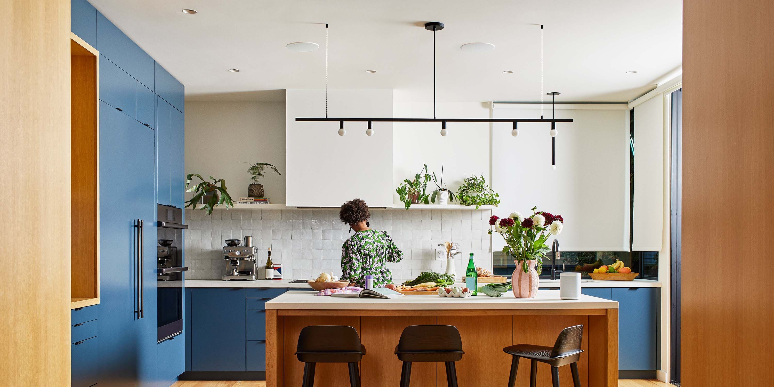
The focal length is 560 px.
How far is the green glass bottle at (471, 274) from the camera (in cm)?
358.2
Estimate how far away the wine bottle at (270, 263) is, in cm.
546.1
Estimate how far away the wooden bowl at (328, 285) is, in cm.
376.8
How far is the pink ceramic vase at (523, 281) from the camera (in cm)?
340.4
